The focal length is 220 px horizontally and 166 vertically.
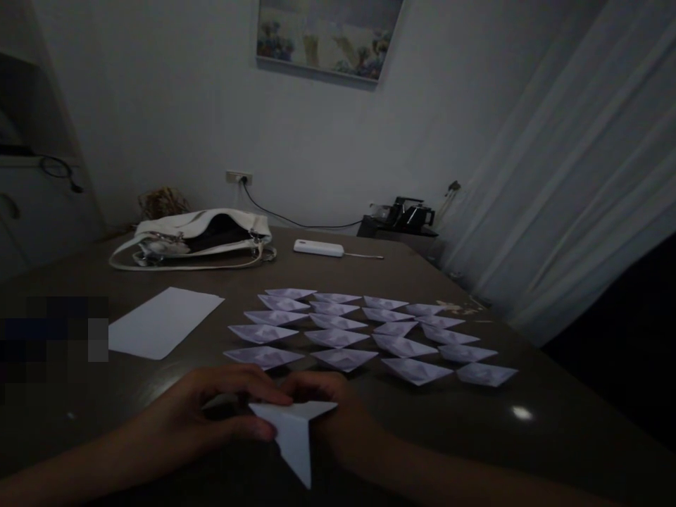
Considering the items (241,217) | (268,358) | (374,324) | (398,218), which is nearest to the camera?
(268,358)

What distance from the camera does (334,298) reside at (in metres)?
0.42

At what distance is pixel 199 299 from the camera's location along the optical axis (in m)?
0.35

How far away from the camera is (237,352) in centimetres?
25.3

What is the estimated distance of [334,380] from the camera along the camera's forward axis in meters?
0.20

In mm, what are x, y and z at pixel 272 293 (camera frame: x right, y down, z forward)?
(-117, 94, 386)

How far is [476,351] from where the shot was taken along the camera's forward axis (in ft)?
1.16

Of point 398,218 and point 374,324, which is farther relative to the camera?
point 398,218

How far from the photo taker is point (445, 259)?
155.4cm

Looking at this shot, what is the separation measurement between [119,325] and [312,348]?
276 mm

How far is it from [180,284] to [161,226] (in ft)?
0.66

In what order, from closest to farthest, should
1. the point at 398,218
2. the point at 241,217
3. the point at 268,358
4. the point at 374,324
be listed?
the point at 268,358 < the point at 374,324 < the point at 241,217 < the point at 398,218

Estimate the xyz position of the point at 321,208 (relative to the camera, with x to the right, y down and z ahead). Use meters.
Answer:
(-0.117, -0.400, 1.501)

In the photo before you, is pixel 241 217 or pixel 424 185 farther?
pixel 424 185

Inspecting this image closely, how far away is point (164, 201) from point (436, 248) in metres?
1.75

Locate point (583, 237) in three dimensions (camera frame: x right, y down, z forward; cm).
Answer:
(88.5, -7.9, 91.9)

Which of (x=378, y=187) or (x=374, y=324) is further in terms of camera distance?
(x=378, y=187)

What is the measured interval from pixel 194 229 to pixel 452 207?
1591mm

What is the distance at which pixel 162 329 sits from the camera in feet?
0.91

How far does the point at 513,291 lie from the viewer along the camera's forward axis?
1.08 meters

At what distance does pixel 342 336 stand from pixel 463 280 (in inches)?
49.03

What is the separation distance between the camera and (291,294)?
1.307 ft

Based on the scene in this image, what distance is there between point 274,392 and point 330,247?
20.55 inches
